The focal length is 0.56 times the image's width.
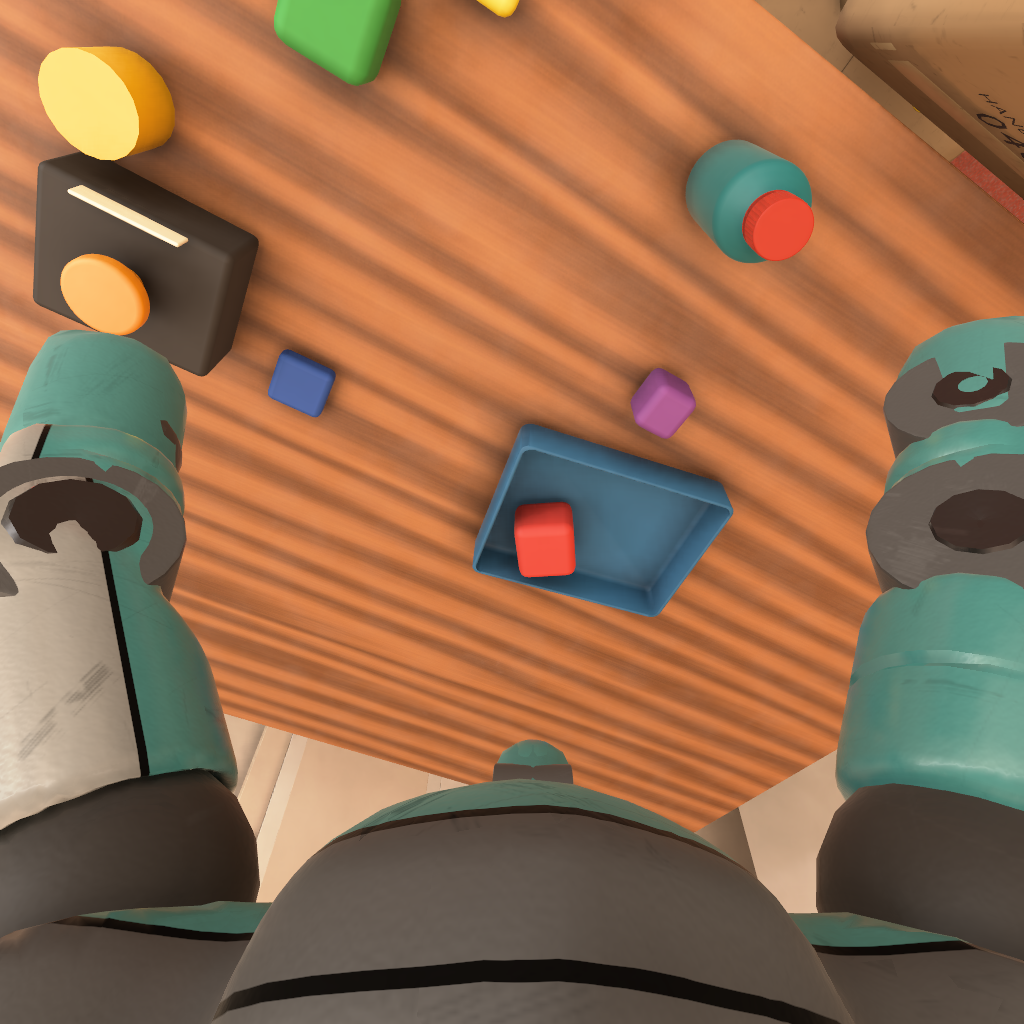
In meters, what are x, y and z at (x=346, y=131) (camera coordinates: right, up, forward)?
(-0.119, 0.273, 0.429)

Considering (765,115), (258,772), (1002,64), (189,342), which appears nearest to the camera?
(1002,64)

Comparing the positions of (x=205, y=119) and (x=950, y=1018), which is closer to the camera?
(x=950, y=1018)

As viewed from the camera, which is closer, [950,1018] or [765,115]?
[950,1018]

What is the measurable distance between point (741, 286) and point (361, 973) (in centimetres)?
54.3

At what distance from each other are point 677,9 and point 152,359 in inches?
17.50

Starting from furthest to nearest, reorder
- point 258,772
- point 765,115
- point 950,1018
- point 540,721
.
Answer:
point 258,772 → point 540,721 → point 765,115 → point 950,1018

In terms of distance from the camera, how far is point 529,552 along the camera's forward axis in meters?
0.606

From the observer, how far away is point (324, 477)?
0.621 meters

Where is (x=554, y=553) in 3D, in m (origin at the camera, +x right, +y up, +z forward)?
(0.043, -0.042, 0.606)

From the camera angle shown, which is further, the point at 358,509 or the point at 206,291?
the point at 358,509

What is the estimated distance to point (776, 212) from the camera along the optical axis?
1.101 feet

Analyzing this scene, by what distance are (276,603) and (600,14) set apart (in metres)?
0.664

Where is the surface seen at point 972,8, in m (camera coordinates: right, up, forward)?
(0.259, 0.283, 0.335)

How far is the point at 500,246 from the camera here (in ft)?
1.558

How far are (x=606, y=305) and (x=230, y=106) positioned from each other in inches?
12.24

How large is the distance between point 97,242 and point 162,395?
0.443 m

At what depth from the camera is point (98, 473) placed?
0.075 meters

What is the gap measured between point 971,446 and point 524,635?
71.5cm

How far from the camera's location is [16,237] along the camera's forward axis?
480 millimetres

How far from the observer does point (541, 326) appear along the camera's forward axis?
0.515 metres

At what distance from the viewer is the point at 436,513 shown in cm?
64.7

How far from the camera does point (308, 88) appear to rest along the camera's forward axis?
0.414 meters
